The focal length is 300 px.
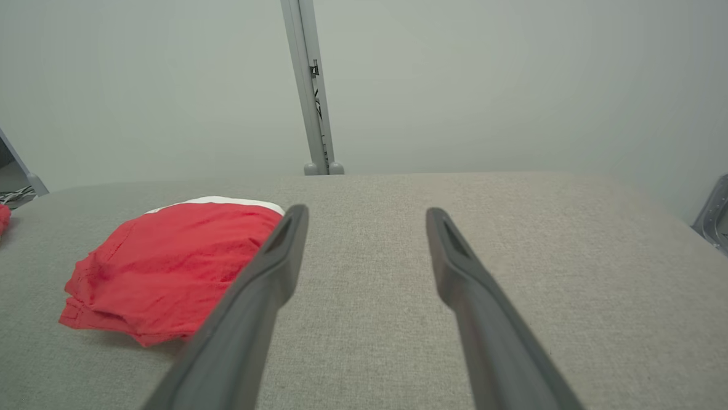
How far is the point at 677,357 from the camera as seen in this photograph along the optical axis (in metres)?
0.202

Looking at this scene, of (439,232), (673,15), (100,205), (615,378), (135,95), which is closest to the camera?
(439,232)

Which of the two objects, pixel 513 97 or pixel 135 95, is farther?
pixel 135 95

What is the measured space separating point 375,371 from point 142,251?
0.227 m

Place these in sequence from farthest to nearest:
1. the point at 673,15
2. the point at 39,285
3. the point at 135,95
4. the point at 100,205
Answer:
the point at 135,95 → the point at 673,15 → the point at 100,205 → the point at 39,285

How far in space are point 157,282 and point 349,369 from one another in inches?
6.56

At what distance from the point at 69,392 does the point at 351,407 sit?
0.222m

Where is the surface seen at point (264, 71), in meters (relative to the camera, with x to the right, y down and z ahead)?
(-0.230, -0.308, 0.680)

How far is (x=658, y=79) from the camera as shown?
58.0 centimetres

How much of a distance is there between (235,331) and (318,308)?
0.696 ft

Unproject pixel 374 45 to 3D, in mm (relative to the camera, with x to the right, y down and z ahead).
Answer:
(20, -337, 621)

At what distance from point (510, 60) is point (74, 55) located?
1.027 meters

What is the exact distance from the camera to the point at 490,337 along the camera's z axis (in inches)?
2.49

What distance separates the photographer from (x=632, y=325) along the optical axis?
226 mm

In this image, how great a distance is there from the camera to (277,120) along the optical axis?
0.745 meters

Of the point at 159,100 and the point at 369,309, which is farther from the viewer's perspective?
the point at 159,100

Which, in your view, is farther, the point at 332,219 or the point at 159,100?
the point at 159,100

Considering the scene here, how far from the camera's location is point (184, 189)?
1.620ft

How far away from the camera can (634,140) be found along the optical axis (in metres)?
0.659

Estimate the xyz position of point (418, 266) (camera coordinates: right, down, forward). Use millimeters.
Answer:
(53, 60, 296)

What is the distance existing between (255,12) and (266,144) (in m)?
0.301

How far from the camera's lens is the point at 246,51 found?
25.94 inches

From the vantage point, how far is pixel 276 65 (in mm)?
669
